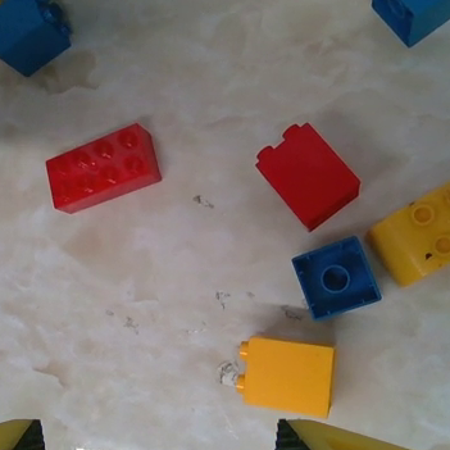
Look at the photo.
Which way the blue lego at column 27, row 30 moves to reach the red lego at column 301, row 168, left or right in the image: right.
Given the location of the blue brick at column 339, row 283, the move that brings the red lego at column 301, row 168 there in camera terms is 0.7 inches to the right, 2.1 inches down and 0.0 inches forward.
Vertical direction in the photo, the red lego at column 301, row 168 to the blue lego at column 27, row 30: up.
